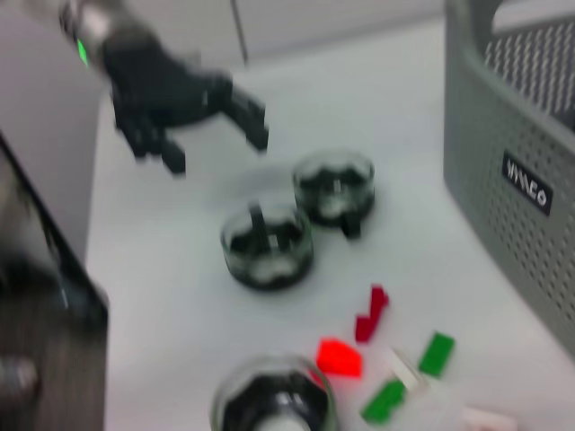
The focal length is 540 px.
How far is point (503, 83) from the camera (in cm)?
36.4
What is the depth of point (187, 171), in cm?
62.3
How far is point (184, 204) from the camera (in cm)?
57.5
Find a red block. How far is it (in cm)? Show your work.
Position in the image: (338, 358)
Endpoints: (317, 353), (361, 360)
Apparent span = √((361 − 317)² + (360 − 353)²) = 45 px
Actual span ≈ 3.3 cm
Distance = focal length × actual span / apparent span = 540 × 3.3 / 45 = 39.6 cm
